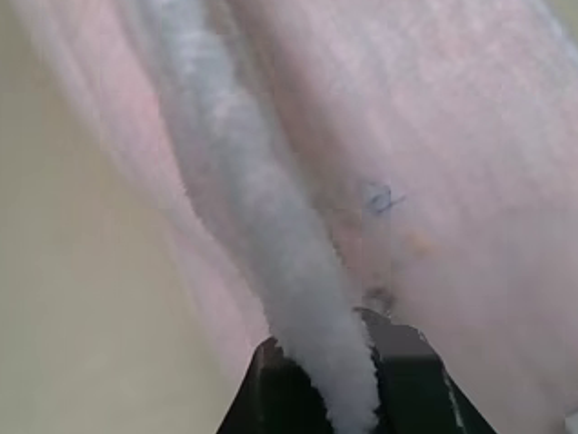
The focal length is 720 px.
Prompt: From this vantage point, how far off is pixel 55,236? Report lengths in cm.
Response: 17 cm

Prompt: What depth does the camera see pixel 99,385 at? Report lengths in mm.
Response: 162 mm

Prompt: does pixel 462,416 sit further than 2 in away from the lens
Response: Yep

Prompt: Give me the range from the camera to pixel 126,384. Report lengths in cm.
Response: 16 cm

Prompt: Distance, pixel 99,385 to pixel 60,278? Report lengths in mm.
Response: 28 mm

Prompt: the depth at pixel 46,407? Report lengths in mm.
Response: 158 mm

